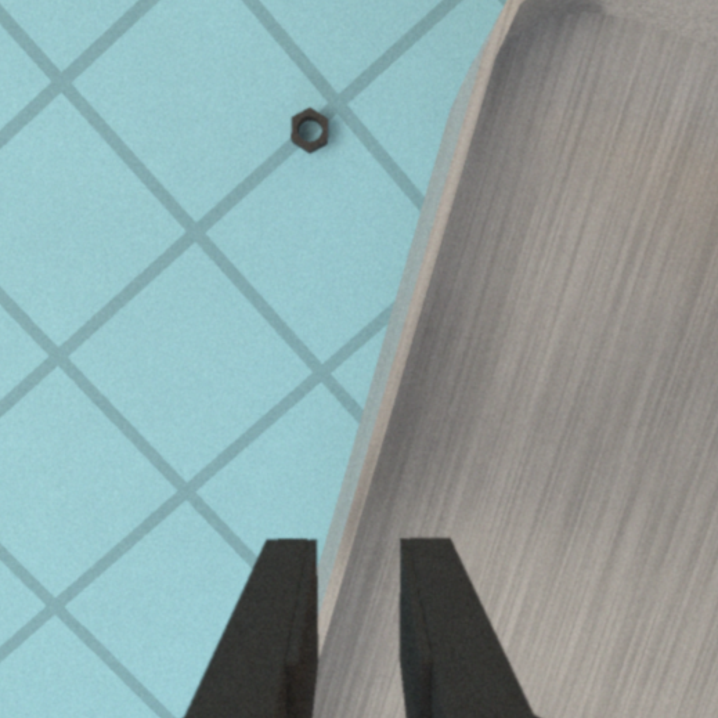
In this picture, how far from the camera is the tray seen at [573, 372]? Report lengths in meters. Reply in plain English. Answer: The range from the camera to the tray seen at [573, 372] is 0.173 m.
From the camera, how far is the nut seen at [303, 118]? Report lengths in meters. Reply in plain English. Answer: The distance from the camera to the nut seen at [303, 118] is 0.163 m.
What's the distance to the spot at pixel [459, 260] from the camera position? Report lengths in meters. Reply in plain English. Answer: The camera is separated from the spot at pixel [459, 260] by 0.169 m.
Tell me if the spot at pixel [697, 479] is nearer to the camera than 0.3 m. Return a boolean. Answer: True
